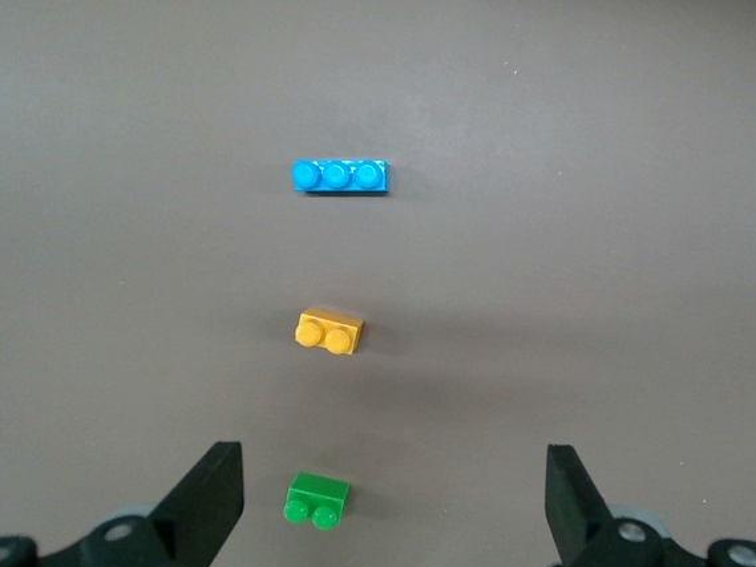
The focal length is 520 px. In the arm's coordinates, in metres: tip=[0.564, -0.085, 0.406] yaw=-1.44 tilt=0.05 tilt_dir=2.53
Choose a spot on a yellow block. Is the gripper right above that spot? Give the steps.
Yellow block: at (330, 331)
Where the gripper would land: (433, 269)
Error right in the image ≈ -0.108 m
Error up in the image ≈ -0.057 m
Image right, in the arm's axes = (cos(yaw), sin(yaw)) = (cos(-1.44), sin(-1.44)) = (0.130, -0.991)
Image up, in the arm's axes = (-sin(yaw), cos(yaw)) = (0.991, 0.130)
Move = error right × image right + error up × image up = -0.108 × (0.130, -0.991) + (-0.057) × (0.991, 0.130) = (-0.071, 0.100) m
Goal = tip + move = (0.564, -0.085) + (-0.071, 0.100) = (0.493, 0.015) m
Length of the move = √((-0.071)² + 0.100²) = 0.123 m
Lined up (within 0.02 m)? 0.123 ≥ 0.02, so no
